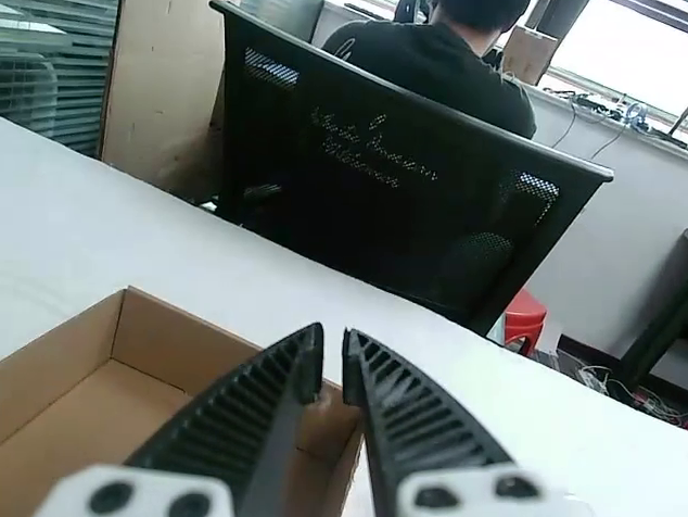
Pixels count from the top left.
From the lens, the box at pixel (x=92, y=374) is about 29.2 cm away.
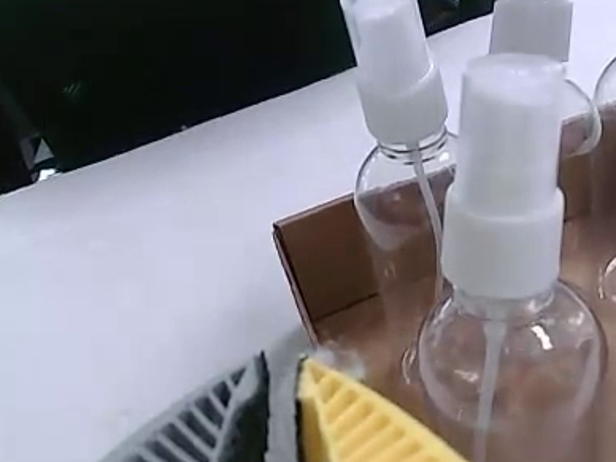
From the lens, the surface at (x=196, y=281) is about 30.2 cm away.
